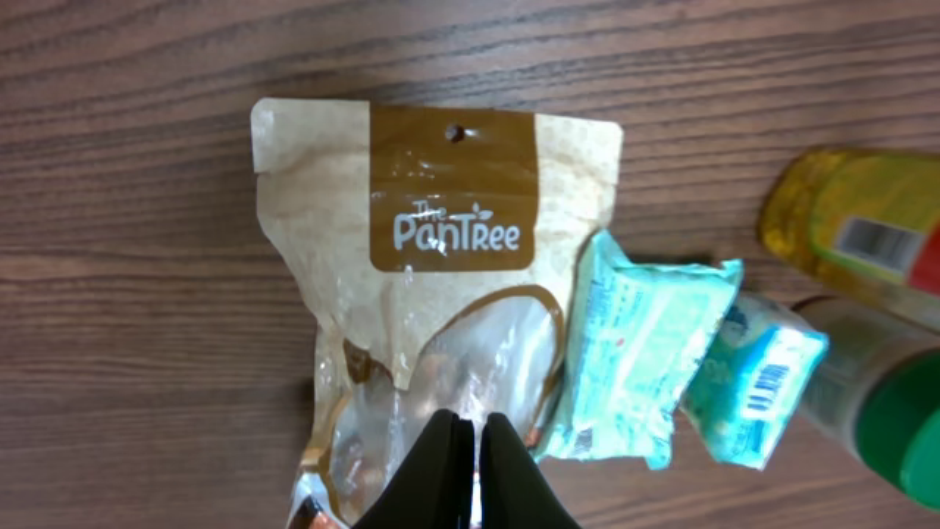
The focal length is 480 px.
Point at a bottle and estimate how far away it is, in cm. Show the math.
Position in the image: (849, 218)
Opposite edges: (849, 149), (849, 296)
Apparent size = 296 − 149 = 147 px
True size ≈ 6.7 cm
Distance from the camera = focal length × true size ÷ apparent size = 480 × 6.7 ÷ 147 = 21.9 cm
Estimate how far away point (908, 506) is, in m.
0.328
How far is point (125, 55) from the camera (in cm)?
18.0
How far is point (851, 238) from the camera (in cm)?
19.8
